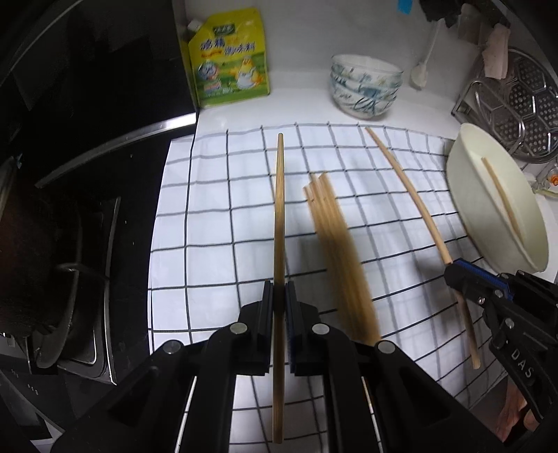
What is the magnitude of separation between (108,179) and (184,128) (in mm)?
148

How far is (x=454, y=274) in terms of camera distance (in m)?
0.113

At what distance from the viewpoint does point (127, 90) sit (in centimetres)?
21.0

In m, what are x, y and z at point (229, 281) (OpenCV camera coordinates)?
(-0.045, 0.043, 0.188)

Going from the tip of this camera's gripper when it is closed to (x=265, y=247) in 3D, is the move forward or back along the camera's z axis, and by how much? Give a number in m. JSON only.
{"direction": "forward", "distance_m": 0.075}

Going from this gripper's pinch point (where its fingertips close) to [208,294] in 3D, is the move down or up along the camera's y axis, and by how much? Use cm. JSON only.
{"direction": "down", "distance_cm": 2.0}

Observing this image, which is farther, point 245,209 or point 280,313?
point 245,209

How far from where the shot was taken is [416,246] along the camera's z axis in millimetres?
213

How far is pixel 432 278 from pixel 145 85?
46.7 cm

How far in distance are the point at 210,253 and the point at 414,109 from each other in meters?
0.528

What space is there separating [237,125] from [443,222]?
331mm

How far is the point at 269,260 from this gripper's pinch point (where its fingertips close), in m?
0.071

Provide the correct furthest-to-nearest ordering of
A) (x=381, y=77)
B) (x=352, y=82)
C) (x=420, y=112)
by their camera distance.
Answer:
(x=420, y=112) > (x=352, y=82) > (x=381, y=77)

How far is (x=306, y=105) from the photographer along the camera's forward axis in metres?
0.325

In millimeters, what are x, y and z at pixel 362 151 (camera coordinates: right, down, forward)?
(119, -115, 268)

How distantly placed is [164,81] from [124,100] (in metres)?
0.076

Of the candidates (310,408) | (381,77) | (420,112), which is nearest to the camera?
(310,408)

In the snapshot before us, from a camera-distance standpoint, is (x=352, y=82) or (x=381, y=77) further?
(x=352, y=82)

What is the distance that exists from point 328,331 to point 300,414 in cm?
13.5

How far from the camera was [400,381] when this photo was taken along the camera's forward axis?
48mm

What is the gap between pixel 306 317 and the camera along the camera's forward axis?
0.294ft

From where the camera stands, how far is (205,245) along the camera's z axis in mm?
200

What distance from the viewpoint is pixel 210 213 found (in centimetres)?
21.6

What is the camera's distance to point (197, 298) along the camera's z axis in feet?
0.580

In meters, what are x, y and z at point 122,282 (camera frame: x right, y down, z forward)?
(-0.171, 0.054, 0.185)

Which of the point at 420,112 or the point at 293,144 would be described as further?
the point at 420,112

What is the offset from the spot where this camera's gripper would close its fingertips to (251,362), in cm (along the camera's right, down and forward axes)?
(-1.0, 1.2, -6.3)
